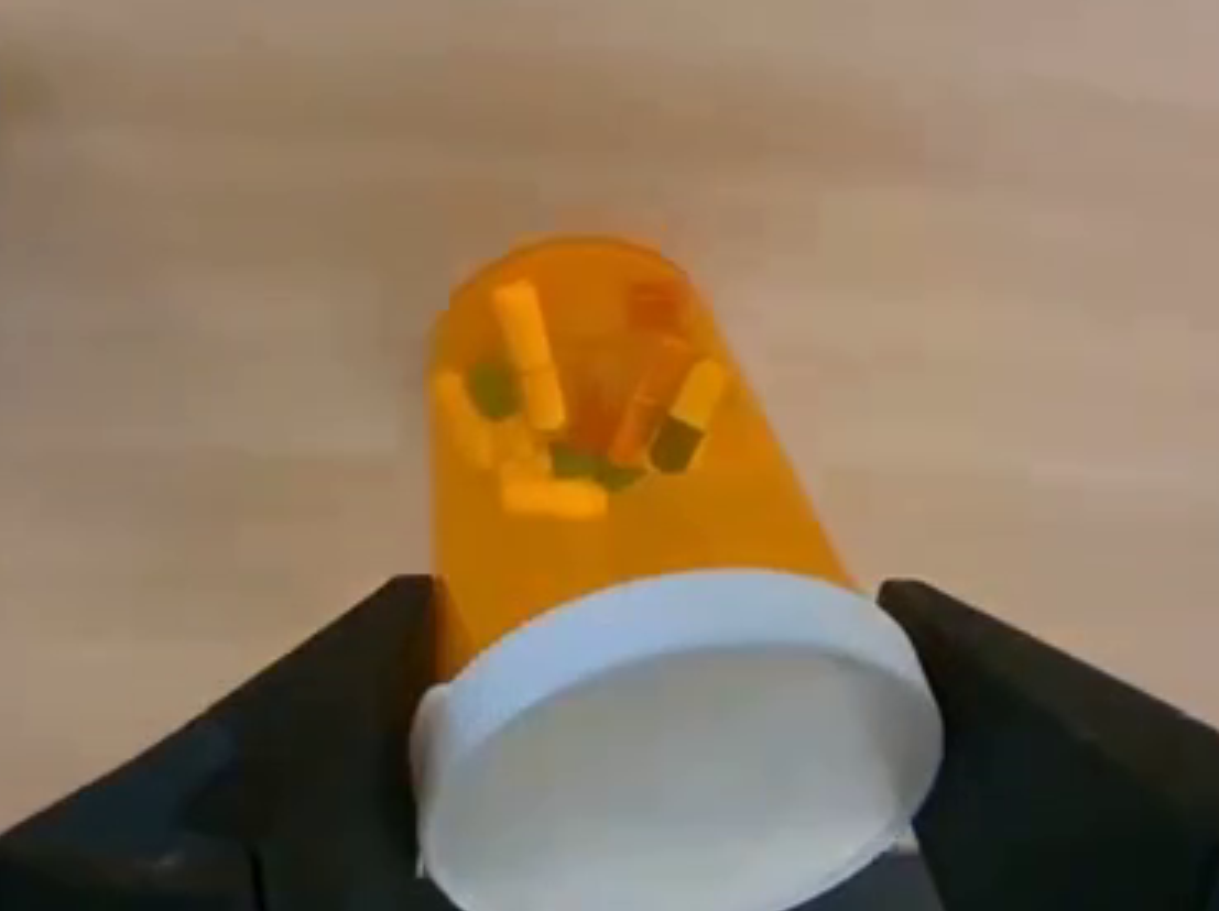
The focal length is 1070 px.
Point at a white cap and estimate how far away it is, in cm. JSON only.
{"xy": [675, 754], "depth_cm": 8.0}
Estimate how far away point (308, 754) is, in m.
0.069
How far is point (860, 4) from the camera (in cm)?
12.9
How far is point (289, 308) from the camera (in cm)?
14.0
